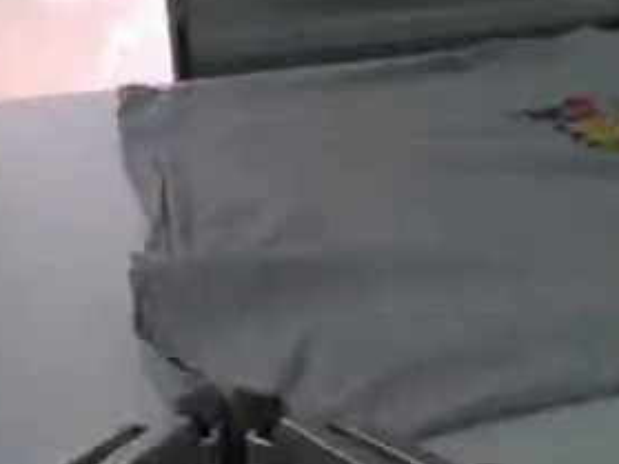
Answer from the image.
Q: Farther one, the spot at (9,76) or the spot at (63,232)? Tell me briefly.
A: Probably the spot at (9,76).
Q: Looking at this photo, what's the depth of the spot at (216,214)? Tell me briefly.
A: The camera is 390mm from the spot at (216,214).
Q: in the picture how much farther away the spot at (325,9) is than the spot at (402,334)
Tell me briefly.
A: 1014mm more distance.
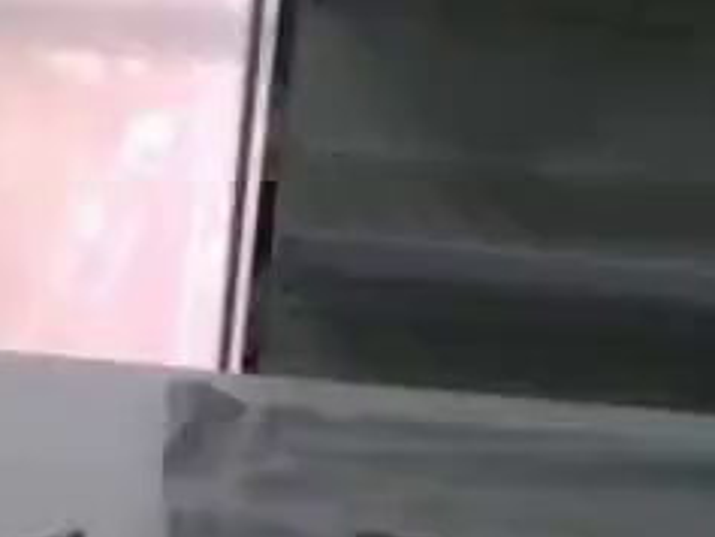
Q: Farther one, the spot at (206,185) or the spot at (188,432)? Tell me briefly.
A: Probably the spot at (206,185).
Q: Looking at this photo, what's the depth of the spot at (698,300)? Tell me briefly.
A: The camera is 1106mm from the spot at (698,300).
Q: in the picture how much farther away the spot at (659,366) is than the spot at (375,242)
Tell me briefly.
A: 478mm more distance.
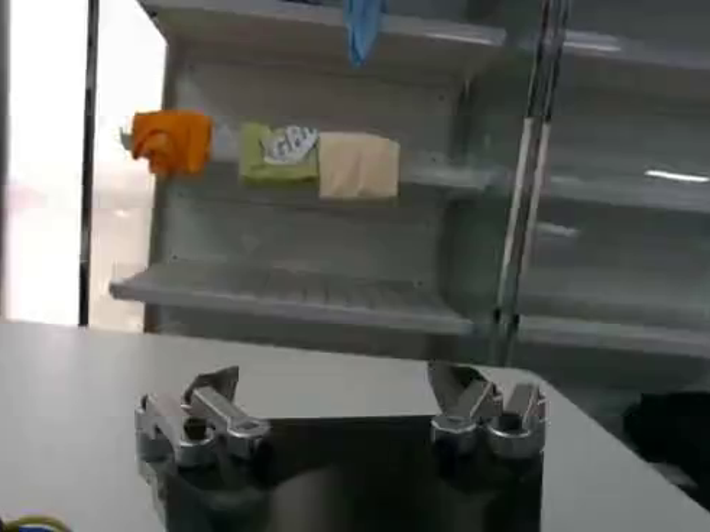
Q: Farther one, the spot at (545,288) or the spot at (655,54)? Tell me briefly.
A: Probably the spot at (545,288).
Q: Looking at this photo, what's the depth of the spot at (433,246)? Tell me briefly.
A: The camera is 1554mm from the spot at (433,246).
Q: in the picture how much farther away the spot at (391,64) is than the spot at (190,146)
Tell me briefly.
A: 291mm more distance.
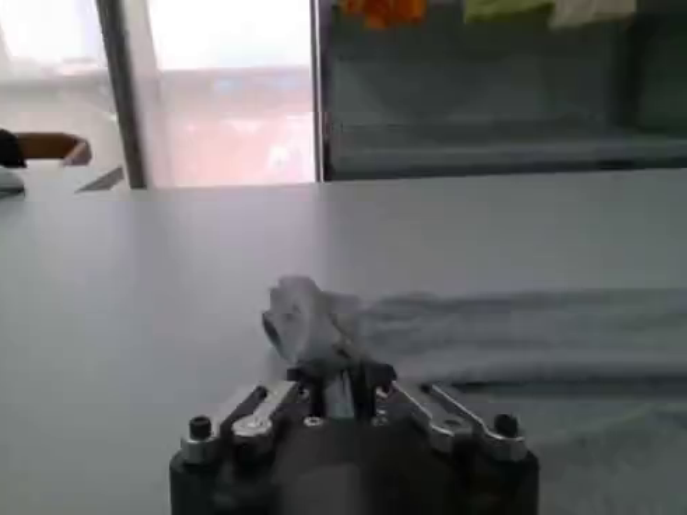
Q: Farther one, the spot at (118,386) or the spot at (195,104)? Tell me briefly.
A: Probably the spot at (195,104).
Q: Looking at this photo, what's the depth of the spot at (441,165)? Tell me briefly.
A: The camera is 1133mm from the spot at (441,165).
